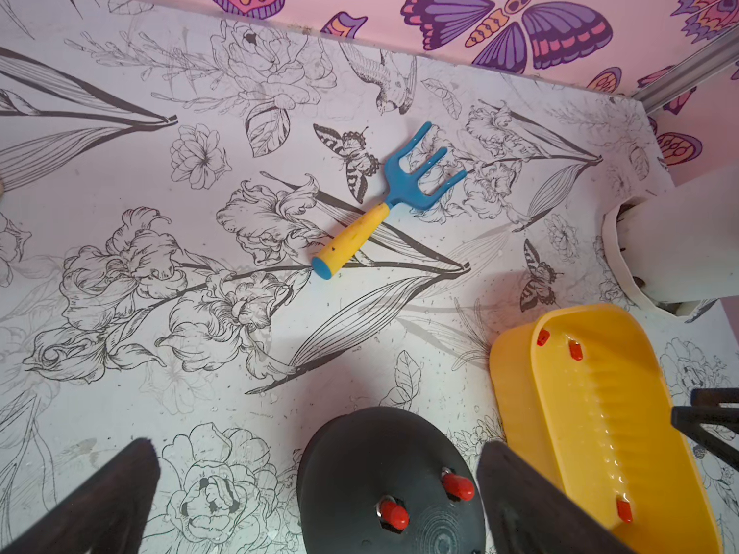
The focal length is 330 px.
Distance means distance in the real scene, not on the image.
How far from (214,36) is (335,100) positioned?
0.14 m

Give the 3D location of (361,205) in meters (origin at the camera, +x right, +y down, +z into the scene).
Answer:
(-0.011, -0.073, 0.358)

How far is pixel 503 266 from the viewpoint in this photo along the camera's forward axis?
0.42 meters

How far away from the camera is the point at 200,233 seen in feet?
0.90

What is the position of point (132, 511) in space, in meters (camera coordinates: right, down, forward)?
(-0.059, 0.055, 0.075)

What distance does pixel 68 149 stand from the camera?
24.2 cm

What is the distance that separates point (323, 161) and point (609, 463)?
17.32 inches

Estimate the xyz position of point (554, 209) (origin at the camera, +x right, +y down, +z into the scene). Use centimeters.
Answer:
(24.7, -8.7, 49.2)

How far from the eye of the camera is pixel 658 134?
711 millimetres

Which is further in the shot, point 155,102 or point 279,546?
point 155,102

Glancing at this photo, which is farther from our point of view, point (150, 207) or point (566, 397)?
point (566, 397)

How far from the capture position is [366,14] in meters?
0.42

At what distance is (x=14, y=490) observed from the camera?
18.3 centimetres

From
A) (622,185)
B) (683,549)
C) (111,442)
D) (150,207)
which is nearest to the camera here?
(111,442)

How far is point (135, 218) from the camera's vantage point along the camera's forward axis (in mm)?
254

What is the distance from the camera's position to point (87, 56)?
0.27 m

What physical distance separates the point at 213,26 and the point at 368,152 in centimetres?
21.1

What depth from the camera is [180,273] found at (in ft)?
0.85

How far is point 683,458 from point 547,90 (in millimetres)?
478

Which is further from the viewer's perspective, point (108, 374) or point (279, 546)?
point (279, 546)

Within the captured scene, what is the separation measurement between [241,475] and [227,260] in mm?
165

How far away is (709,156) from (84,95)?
914mm

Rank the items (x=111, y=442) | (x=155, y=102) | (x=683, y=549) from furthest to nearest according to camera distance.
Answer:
(x=683, y=549), (x=155, y=102), (x=111, y=442)
